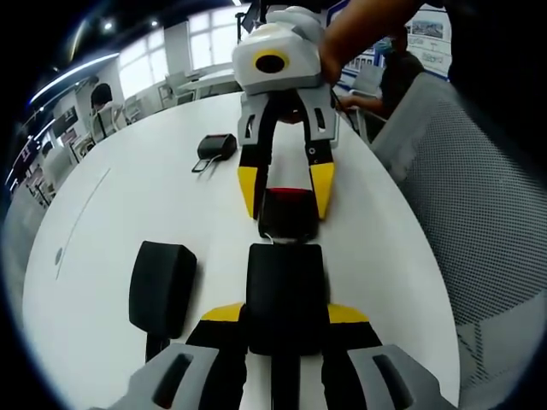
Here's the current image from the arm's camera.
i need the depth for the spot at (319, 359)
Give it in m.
0.097 m
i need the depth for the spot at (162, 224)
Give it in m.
0.171 m
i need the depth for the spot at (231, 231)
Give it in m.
0.165 m
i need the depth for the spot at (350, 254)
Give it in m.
0.149 m
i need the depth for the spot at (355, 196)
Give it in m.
0.193 m
